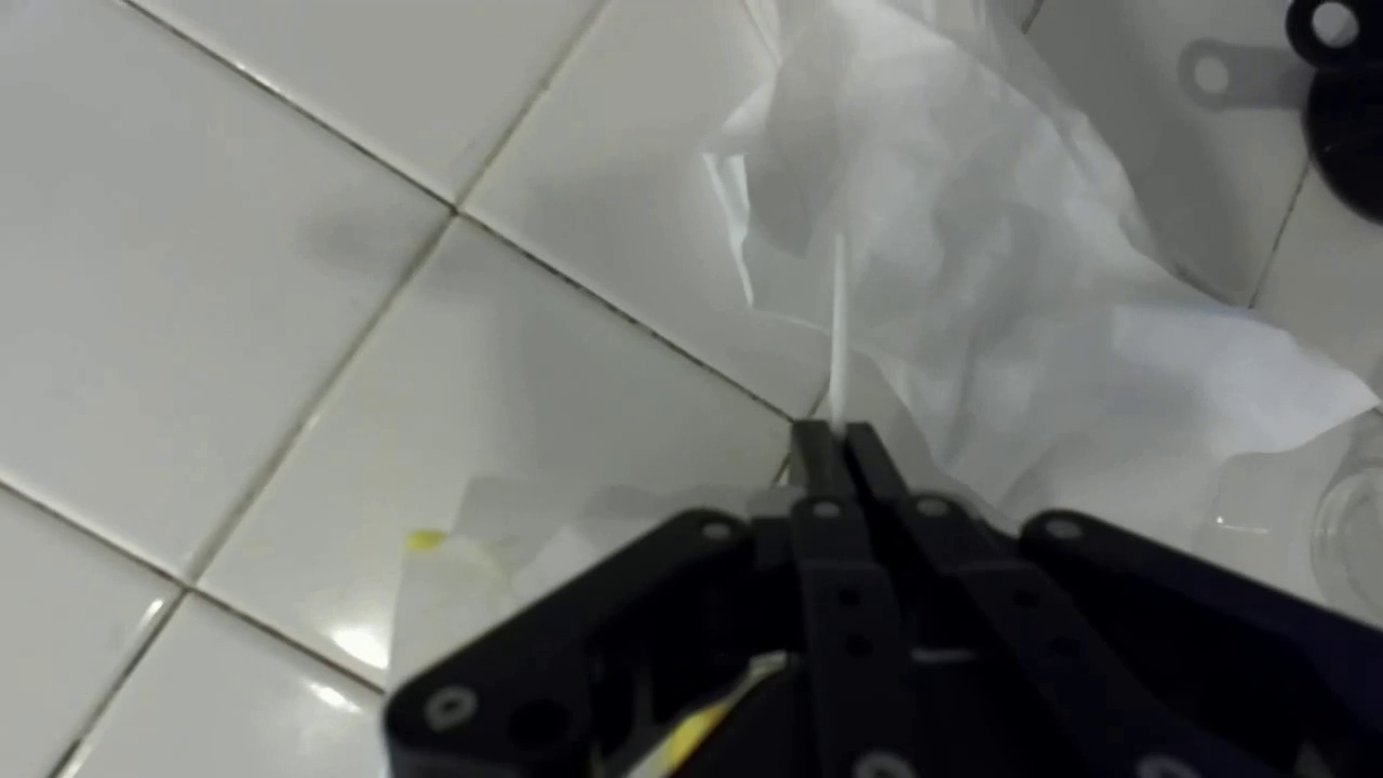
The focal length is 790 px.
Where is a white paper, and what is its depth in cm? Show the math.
Pixel: (1087, 385)
Endpoints: (780, 62), (1211, 499)
Apparent span = sqrt((1211 - 780)**2 + (499 - 62)**2) = 614 px
Physical span ~ 18.7 cm
Distance from the camera = focal length * physical span / apparent span = 790 * 18.7 / 614 = 24.1 cm
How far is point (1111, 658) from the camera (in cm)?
8.7
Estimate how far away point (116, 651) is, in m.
0.179
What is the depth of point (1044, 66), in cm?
23.6
